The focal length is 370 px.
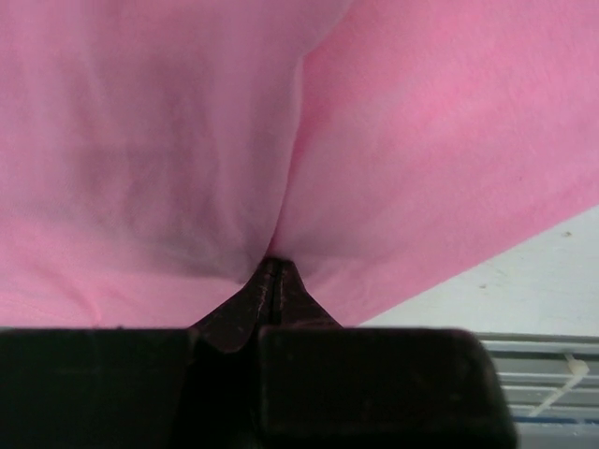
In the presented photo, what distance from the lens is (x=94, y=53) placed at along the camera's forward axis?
0.100 m

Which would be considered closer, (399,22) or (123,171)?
(399,22)

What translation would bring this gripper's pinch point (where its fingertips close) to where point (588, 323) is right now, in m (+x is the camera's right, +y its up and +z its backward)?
(0.146, -0.029, -0.024)

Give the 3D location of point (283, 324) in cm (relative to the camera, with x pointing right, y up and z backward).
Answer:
(-0.2, -2.2, -8.4)

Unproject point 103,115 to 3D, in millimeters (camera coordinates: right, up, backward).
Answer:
(-57, 34, -111)

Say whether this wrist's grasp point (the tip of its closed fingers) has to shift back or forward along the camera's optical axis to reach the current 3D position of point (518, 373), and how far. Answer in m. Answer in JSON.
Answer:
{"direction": "forward", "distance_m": 0.067}

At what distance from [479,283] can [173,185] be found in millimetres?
129

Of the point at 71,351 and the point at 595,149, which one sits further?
the point at 595,149

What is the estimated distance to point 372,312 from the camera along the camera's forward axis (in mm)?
165

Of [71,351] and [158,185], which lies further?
[158,185]

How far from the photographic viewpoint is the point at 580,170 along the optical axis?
11.7 centimetres

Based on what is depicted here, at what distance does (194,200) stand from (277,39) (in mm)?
60

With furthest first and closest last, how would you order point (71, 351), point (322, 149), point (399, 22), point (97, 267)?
point (97, 267)
point (322, 149)
point (399, 22)
point (71, 351)

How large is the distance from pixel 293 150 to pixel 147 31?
0.169 feet

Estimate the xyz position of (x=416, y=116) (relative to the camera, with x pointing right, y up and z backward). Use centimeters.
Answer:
(3.7, 3.4, -11.0)

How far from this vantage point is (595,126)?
10.7 cm

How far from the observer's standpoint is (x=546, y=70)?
10.0 centimetres

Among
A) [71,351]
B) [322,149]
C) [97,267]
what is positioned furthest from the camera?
[97,267]

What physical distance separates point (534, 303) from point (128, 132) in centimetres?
17.9

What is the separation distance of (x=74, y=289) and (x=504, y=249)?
17.5cm

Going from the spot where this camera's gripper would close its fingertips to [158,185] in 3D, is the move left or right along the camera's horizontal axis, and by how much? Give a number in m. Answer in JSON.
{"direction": "left", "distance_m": 0.040}

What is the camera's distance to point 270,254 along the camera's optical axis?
0.473ft

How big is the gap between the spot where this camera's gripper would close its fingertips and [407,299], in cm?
5.9

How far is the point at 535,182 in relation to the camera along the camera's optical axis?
121 millimetres

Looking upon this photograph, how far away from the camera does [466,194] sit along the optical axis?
125 millimetres

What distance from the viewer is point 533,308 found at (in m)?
0.166

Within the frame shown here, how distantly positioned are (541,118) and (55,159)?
152mm
